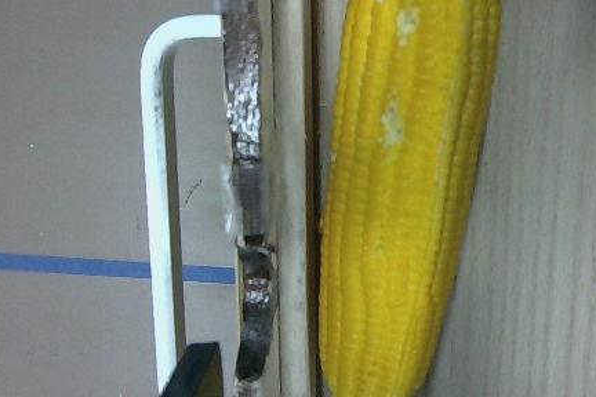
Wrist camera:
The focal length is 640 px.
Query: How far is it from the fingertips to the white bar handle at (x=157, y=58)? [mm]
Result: 121 mm
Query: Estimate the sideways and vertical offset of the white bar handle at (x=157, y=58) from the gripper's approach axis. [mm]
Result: left 79 mm, up 73 mm
